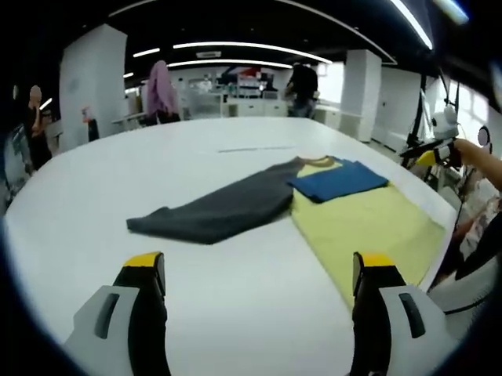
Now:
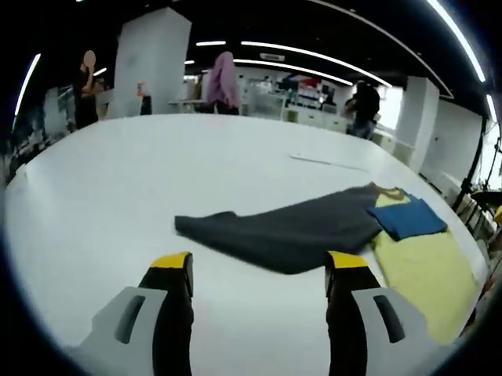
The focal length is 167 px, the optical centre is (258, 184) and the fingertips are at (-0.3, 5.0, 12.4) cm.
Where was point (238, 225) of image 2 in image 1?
[171, 215]
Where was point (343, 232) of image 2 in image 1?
[260, 204]
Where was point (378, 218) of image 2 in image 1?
[297, 186]
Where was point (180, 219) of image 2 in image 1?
[130, 221]
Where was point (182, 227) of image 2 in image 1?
[132, 226]
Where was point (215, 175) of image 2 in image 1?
[155, 182]
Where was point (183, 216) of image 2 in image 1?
[132, 218]
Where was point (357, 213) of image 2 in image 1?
[276, 186]
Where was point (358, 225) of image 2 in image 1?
[276, 196]
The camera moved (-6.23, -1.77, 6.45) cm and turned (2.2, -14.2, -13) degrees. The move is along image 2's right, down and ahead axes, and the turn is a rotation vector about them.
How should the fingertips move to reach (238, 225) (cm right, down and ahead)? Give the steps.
In image 1: (171, 215)
Lens distortion: too large to triangulate
Depth by eye ~ 21.1 cm
Right of the camera ~ -2.6 cm
Down from the camera ~ 5.4 cm
From the fingertips = (right, down, depth) - fingertips = (-2.6, 5.4, 21.1) - (-0.3, 5.0, 12.4) = (-2.3, 0.4, 8.7) cm
Between the fingers? no
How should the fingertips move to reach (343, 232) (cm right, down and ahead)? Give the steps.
In image 1: (260, 204)
Lens distortion: too large to triangulate
Depth by eye ~ 21.6 cm
Right of the camera ~ 12.5 cm
Down from the camera ~ 7.1 cm
From the fingertips = (right, down, depth) - fingertips = (12.5, 7.1, 21.6) - (-0.3, 5.0, 12.4) = (12.8, 2.1, 9.2) cm
Between the fingers? no
